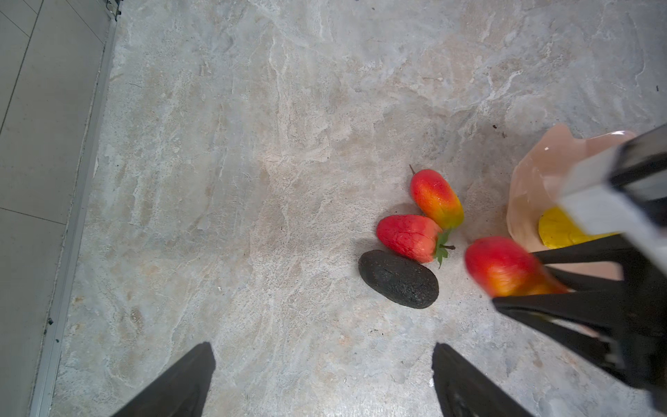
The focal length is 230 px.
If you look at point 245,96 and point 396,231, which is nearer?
point 396,231

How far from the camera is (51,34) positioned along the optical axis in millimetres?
302

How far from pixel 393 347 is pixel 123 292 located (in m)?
0.318

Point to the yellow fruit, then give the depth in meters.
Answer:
[557,229], 0.293 meters

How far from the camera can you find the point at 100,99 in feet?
1.101

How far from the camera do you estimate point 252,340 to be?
10.37 inches

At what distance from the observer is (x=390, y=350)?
0.271 meters

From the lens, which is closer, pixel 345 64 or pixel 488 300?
pixel 488 300

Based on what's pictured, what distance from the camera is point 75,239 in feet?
0.957

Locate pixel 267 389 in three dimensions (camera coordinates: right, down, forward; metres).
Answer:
(-0.063, 0.175, 0.253)

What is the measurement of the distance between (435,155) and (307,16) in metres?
0.300

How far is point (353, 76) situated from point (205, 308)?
0.364 meters

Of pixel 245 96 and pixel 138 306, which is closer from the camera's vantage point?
pixel 138 306

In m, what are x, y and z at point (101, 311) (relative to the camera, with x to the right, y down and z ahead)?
(-0.255, 0.102, 0.265)

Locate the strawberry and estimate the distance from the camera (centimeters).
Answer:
[408, 238], 27.6 centimeters

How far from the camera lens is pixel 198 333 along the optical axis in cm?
26.3

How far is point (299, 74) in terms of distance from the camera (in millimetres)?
358

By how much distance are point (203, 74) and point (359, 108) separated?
237mm

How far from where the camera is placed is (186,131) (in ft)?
1.064
